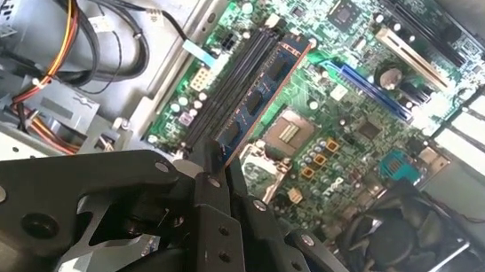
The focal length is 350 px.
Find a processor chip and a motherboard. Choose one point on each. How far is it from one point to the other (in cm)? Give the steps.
Processor chip: pixel (345, 12), depth ≈ 29.7 cm
Motherboard: pixel (327, 81), depth ≈ 32.7 cm
Offset in the image plane ≈ 5.1 cm
Depth offset = 32.7 - 29.7 = 3.0 cm
Distance = √(offset in the image plane² + depth offset²) = √(5.1² + 3.0²) = 5.9 cm
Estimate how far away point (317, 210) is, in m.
0.403
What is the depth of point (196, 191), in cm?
10.8
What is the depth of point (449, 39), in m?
0.305
